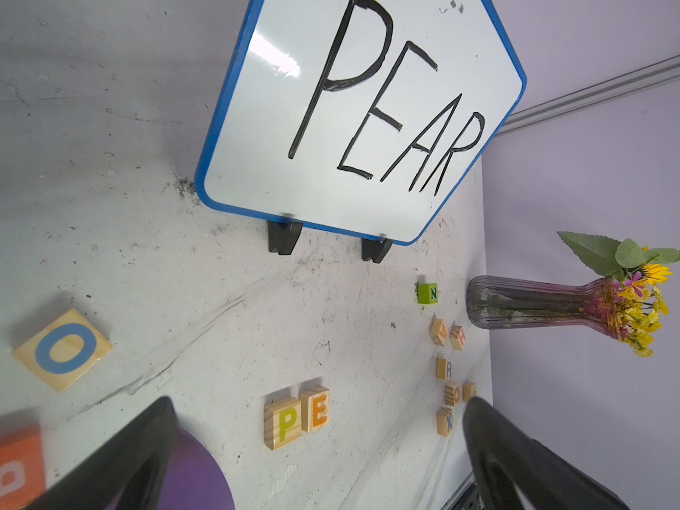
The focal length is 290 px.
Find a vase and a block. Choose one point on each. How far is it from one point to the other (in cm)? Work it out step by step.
Vase: at (504, 301), depth ≈ 55.3 cm
Block: at (68, 346), depth ≈ 15.2 cm
Gap in the image plane ≈ 48.7 cm
Depth gap = 55.3 - 15.2 = 40.1 cm
Total distance = sqrt(gap in the image plane^2 + depth gap^2) = sqrt(48.7^2 + 40.1^2) = 63.1 cm
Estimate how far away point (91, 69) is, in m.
0.179
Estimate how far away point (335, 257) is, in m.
0.323
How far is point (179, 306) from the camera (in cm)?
20.5
